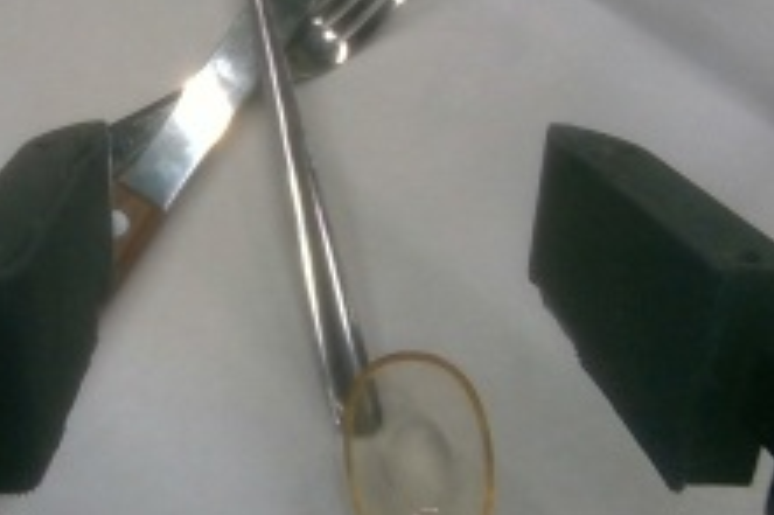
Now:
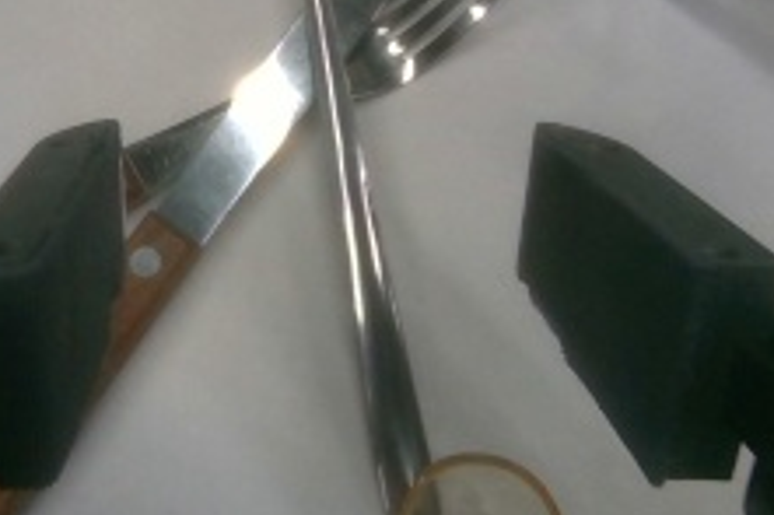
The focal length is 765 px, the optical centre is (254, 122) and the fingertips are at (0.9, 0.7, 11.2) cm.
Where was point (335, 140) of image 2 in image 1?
[278, 116]
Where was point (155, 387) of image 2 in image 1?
[125, 350]
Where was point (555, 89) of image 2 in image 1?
[471, 62]
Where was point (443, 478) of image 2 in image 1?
[381, 374]
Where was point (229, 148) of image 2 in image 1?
[185, 127]
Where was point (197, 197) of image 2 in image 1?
[159, 168]
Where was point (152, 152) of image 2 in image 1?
[118, 135]
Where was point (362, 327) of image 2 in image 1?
[309, 276]
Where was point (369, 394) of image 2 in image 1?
[319, 336]
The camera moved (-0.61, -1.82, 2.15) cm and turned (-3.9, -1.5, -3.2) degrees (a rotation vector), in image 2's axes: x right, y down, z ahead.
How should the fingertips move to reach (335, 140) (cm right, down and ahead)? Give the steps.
Match in image 1: (278, 116)
Lens distortion: small
Corrected for the turn = (278, 116) rotated by (3.9, 1.5, 3.2) degrees = (300, 66)
Shift in y = 66 - 140 = -74 px
Pixels from centre = 66 - 122 = -56 px
Depth = (focal length * move down - pixels from centre * move ahead) / shift = (765 * (-1.82) - (-56) * 2.15) / (-74) = (-1392.3 - (-120.4)) / (-74) = -1271.9 / (-74) = 17.2 cm
Right of the camera = (x - centre x) * depth / focal length = (335 - 254) * 17.2 / 765 = 1.8 cm
Down from the camera = (y - centre y) * depth / focal length = (140 - 122) * 17.2 / 765 = 0.4 cm
Offset = (right, down, depth) - fingertips = (1.8, 0.4, 17.2) - (0.9, 0.7, 11.2) = (0.9, -0.3, 6.0) cm
Would the fingertips close on that exact spot? no
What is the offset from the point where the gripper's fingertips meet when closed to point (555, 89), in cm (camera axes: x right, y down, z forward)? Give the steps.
Match in image 1: (471, 62)
Lens distortion: small
Corrected for the turn = (471, 62) rotated by (3.9, 1.5, 3.2) degrees = (499, 22)
Shift in y = 22 - 89 = -67 px
Pixels from centre = 22 - 122 = -100 px
Depth = (focal length * move down - pixels from centre * move ahead) / shift = (765 * (-1.82) - (-100) * 2.15) / (-67) = (-1392.3 - (-215)) / (-67) = -1177.3 / (-67) = 17.6 cm
Right of the camera = (x - centre x) * depth / focal length = (555 - 254) * 17.6 / 765 = 6.9 cm
Down from the camera = (y - centre y) * depth / focal length = (89 - 122) * 17.6 / 765 = -0.8 cm
Offset = (right, down, depth) - fingertips = (6.9, -0.8, 17.6) - (0.9, 0.7, 11.2) = (6.0, -1.5, 6.4) cm
Would the fingertips close on that exact spot? no
